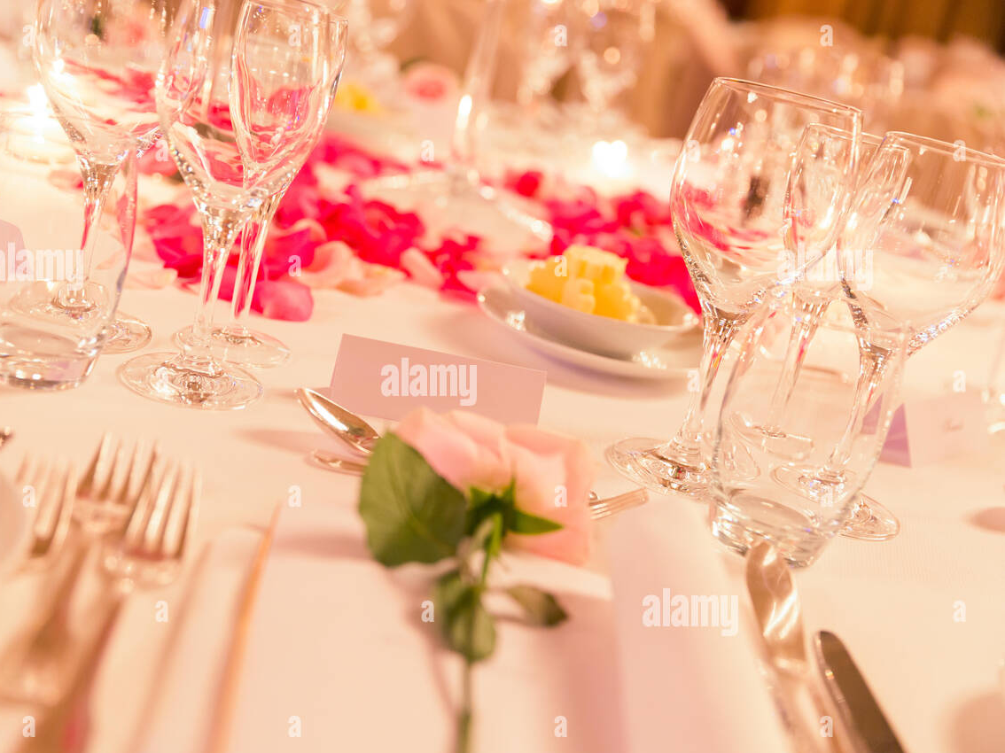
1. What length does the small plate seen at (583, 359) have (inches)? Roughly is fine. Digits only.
5
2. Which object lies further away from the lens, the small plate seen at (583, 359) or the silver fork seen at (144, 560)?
small plate
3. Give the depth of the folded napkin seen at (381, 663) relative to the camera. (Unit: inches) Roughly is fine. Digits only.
20
